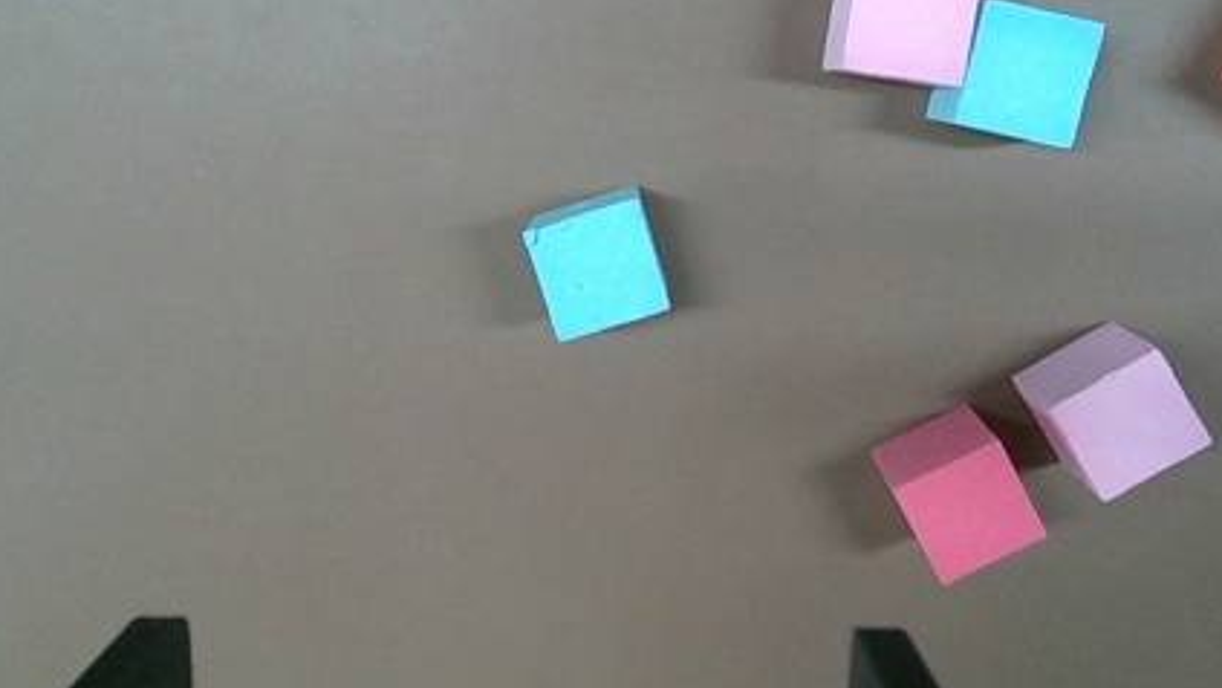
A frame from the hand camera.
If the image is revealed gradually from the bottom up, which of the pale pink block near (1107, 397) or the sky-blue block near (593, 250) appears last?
The sky-blue block

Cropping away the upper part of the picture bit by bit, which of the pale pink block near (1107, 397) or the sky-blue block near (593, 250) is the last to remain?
The pale pink block

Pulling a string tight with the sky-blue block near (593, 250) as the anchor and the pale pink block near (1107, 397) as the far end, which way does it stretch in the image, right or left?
Right

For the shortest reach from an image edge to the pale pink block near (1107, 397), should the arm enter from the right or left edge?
Right

